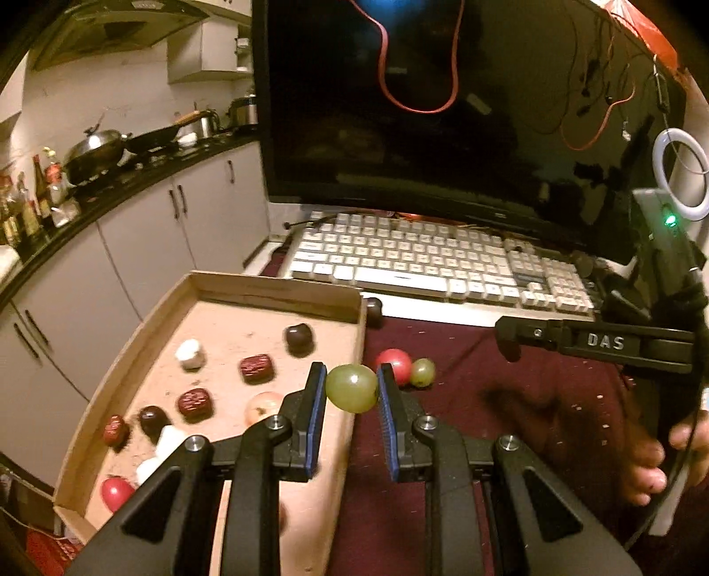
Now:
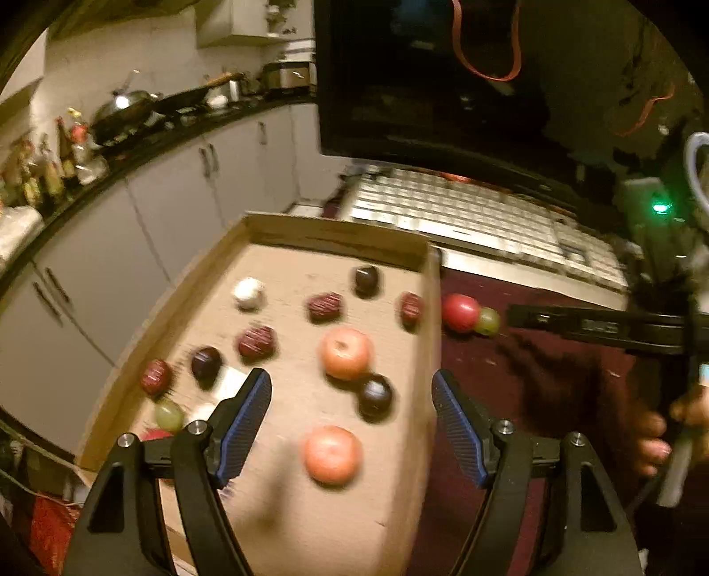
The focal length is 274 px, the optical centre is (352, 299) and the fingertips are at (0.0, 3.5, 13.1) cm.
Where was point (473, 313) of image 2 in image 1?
[403, 367]
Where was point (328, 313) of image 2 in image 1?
[257, 374]
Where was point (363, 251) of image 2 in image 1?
[299, 306]
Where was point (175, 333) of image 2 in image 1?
[129, 391]
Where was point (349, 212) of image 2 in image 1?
[290, 265]
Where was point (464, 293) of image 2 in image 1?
[398, 344]
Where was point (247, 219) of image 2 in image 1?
[191, 278]
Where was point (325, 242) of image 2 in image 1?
[262, 298]
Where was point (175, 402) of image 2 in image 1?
[131, 453]
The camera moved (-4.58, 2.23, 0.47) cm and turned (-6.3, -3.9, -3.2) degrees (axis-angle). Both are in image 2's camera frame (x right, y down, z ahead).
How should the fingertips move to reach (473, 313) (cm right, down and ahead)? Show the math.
Match in image 1: (403, 367)
Lens distortion: too large to triangulate
Estimated depth ~ 20.3 cm
Right of the camera ~ 9.7 cm
Down from the camera ~ 1.1 cm
Offset = (right, down, depth) - fingertips = (9.7, 1.1, 20.3) - (0.0, 3.5, 13.1) = (9.7, -2.4, 7.2) cm
Between the fingers? no
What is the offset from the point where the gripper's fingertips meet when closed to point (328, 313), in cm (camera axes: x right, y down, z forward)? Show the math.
Match in image 1: (257, 374)
Lens distortion: too large to triangulate
Estimated depth ~ 21.1 cm
Right of the camera = (x - centre x) * depth / focal length = (328 - 352) * 21.1 / 274 = -1.8 cm
Down from the camera = (y - centre y) * depth / focal length = (313 - 299) * 21.1 / 274 = 1.1 cm
Offset = (right, down, depth) - fingertips = (-1.8, 1.1, 21.1) - (0.0, 3.5, 13.1) = (-1.8, -2.4, 8.0) cm
Between the fingers? no
